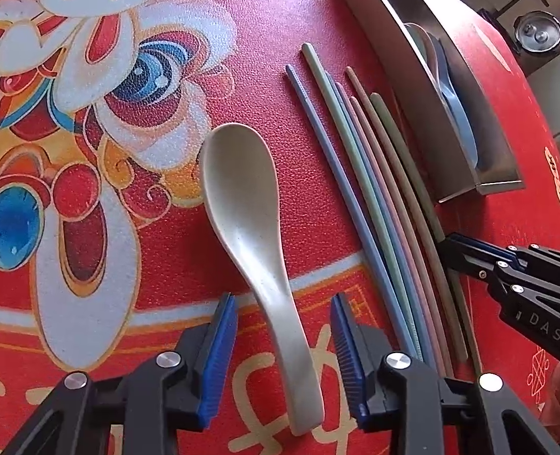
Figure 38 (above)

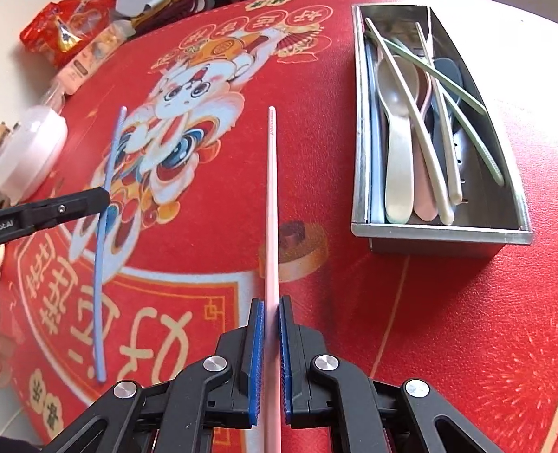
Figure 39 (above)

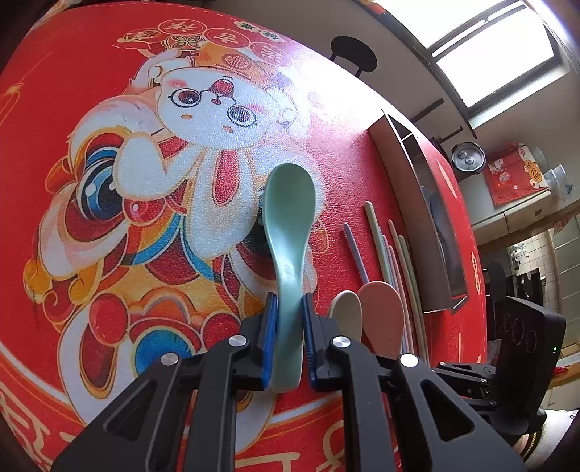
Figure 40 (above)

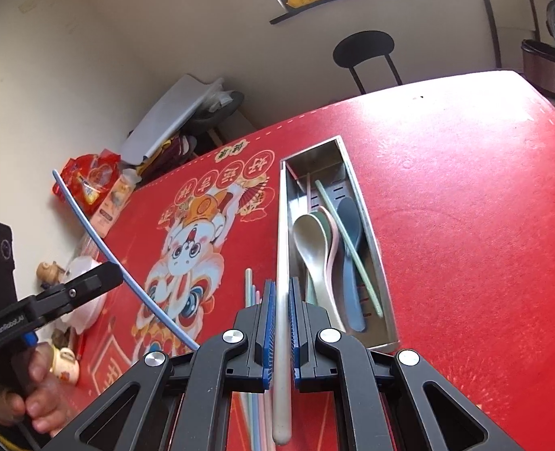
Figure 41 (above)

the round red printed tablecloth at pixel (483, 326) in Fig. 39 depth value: 13 centimeters
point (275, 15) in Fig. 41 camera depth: 83 centimeters
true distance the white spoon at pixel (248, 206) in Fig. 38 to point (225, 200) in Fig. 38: 1 centimeter
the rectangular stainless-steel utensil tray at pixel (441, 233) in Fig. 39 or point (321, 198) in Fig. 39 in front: The rectangular stainless-steel utensil tray at pixel (441, 233) in Fig. 39
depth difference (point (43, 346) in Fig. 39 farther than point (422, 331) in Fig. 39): 9 centimeters
